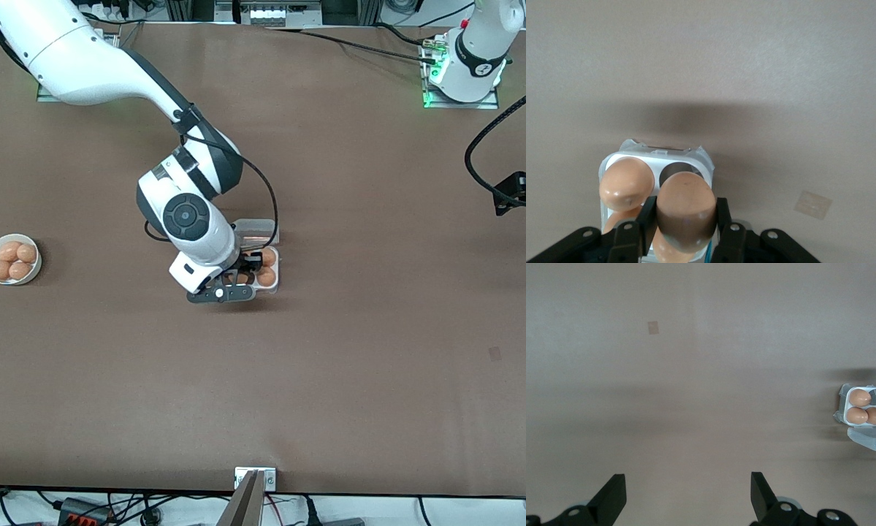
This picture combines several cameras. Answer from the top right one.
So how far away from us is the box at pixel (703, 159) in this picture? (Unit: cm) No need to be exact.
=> 20 cm
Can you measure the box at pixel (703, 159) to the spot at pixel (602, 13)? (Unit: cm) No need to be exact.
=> 17 cm
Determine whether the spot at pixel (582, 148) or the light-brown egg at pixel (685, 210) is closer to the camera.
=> the light-brown egg at pixel (685, 210)
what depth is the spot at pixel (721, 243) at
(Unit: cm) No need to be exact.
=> 10 cm
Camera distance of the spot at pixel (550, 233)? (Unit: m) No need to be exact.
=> 0.25 m
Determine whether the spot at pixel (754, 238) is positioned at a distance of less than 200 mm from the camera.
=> yes
